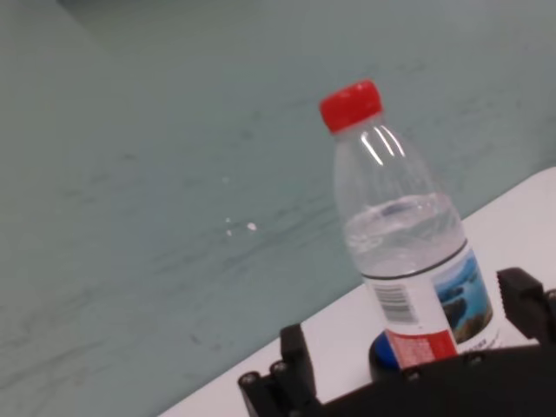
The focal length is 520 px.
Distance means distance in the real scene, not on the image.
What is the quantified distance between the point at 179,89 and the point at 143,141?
64mm

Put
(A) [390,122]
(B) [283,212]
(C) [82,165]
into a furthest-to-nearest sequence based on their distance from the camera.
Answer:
(A) [390,122] → (B) [283,212] → (C) [82,165]

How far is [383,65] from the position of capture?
63.8 centimetres

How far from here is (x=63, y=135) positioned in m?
0.478

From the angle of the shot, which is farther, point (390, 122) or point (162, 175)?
point (390, 122)

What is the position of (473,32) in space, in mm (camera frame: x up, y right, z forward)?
(247, 251, 701)

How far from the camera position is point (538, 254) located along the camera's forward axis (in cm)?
53.7

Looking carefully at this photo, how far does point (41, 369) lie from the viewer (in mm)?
478

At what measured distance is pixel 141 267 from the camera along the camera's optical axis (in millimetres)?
514

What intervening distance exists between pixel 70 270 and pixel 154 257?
0.076 m

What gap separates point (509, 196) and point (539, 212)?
0.093 m

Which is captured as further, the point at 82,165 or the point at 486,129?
the point at 486,129

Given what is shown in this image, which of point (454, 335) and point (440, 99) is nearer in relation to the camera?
point (454, 335)

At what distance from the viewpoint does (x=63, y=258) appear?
0.482 metres

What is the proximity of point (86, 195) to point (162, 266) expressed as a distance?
100 millimetres

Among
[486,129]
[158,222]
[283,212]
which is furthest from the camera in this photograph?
[486,129]

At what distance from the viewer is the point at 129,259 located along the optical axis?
508 mm

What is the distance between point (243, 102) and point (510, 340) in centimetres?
34.4

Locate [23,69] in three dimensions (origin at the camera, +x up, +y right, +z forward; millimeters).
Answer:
(130, -228, 461)

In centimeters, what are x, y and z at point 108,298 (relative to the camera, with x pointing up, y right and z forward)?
(-7.7, -16.8, 50.1)

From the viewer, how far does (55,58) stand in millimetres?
472

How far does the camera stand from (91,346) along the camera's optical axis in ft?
1.629

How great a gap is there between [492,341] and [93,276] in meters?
0.357
